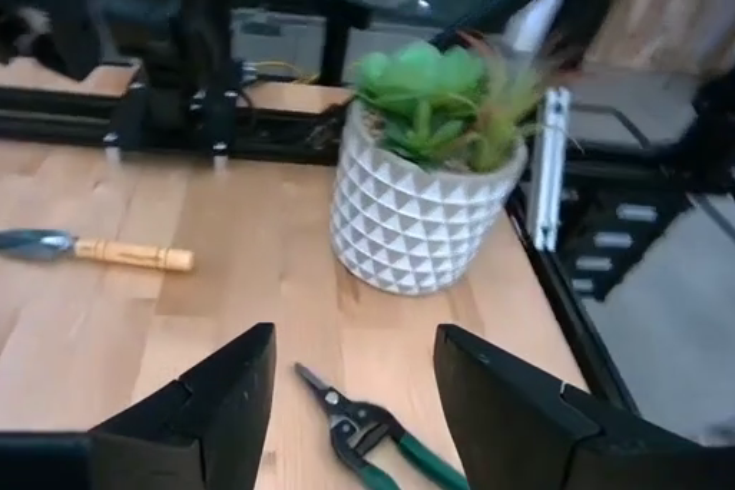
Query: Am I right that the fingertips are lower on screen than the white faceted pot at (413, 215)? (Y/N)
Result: Y.
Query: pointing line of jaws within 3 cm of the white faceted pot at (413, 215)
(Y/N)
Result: N
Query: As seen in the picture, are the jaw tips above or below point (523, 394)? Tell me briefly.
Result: The jaw tips appear above point (523, 394) in the picture.
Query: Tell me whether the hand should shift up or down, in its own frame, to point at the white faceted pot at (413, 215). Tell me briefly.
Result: Shift down.
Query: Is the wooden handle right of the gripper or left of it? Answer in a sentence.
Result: With respect to the fingers, the wooden handle is located on the left.
